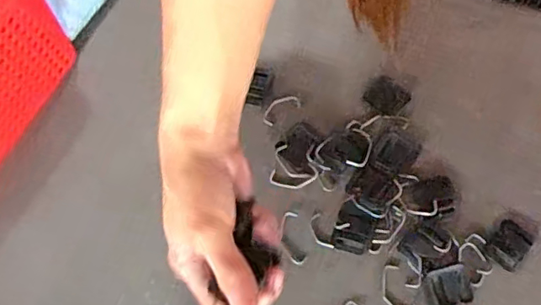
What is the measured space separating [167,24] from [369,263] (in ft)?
0.708

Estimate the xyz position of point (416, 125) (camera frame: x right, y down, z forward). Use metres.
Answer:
(0.118, -0.022, 0.423)

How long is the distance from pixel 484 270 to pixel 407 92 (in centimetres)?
15.4

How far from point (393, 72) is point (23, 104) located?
30.0cm

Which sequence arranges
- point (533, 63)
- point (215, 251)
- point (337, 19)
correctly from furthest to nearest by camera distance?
point (337, 19) → point (533, 63) → point (215, 251)

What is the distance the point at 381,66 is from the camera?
0.439 meters

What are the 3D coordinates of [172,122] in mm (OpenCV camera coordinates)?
(-57, -17, 332)

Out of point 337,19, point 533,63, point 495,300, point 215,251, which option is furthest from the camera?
point 337,19

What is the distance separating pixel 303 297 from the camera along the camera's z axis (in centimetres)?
39.7

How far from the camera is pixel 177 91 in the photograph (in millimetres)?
329

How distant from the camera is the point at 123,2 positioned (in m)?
0.521

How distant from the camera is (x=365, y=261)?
39.4 centimetres

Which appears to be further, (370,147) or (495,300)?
(370,147)

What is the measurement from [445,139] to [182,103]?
0.687 feet

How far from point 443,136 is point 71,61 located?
323mm

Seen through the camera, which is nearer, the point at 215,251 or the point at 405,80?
the point at 215,251

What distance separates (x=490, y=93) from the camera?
41.4 cm

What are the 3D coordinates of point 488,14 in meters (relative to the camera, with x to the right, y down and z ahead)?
(0.179, -0.114, 0.425)

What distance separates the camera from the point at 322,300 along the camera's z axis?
15.46 inches

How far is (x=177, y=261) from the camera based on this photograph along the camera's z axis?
346 mm

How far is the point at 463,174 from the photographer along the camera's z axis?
40.2 centimetres

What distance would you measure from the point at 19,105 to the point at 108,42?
0.317 feet

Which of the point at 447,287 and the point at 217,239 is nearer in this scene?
the point at 217,239
